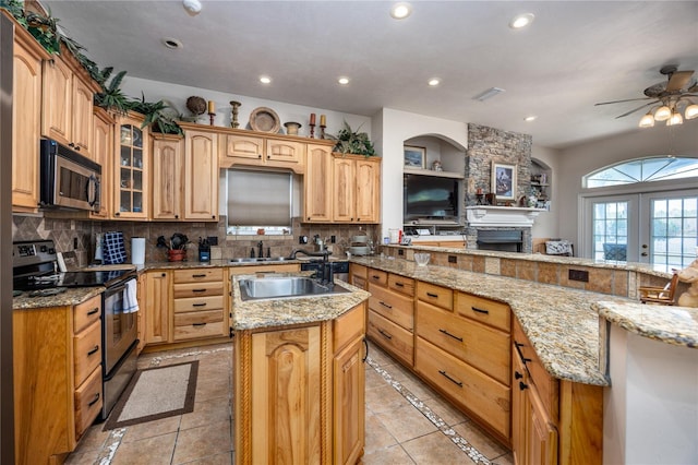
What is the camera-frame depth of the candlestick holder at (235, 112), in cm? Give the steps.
Edge pixels: (235, 100), (236, 128)
Real span across the view ≈ 35.0 cm
Span in pixels = sqrt((236 - 235)^2 + (128 - 100)^2) = 28 px
Focal length ≈ 300 px
Distance = focal length * real span / span in pixels = 300 * 35.0 / 28 = 375.0 cm
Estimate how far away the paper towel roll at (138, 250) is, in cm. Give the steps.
Edge pixels: (138, 237), (138, 266)
Real span across the view ≈ 32.0 cm
Span in pixels = 266 - 237 = 29 px
Distance = focal length * real span / span in pixels = 300 * 32.0 / 29 = 331.0 cm
